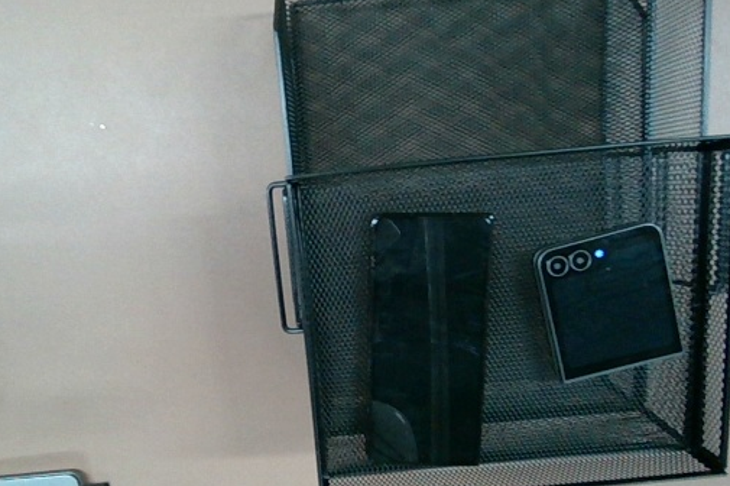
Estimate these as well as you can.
Edge to edge, how wide is the square black flip phone seen at x=609, y=304?
[A] 7 centimetres
[B] 15 centimetres

[A]

How far does the long black slab phone seen at x=430, y=340 sit from the square black flip phone seen at x=609, y=304?
[A] 11 centimetres
[B] 7 centimetres

[A]

What distance is the square black flip phone seen at x=609, y=304 from the camera at?
[A] 51 centimetres
[B] 33 centimetres
[C] 79 centimetres

[B]

